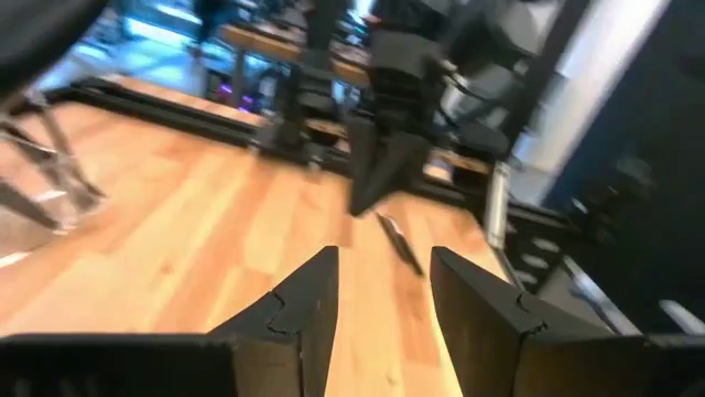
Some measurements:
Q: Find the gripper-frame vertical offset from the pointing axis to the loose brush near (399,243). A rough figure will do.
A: down by 17 centimeters
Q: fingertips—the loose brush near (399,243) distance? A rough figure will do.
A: approx. 40 centimeters
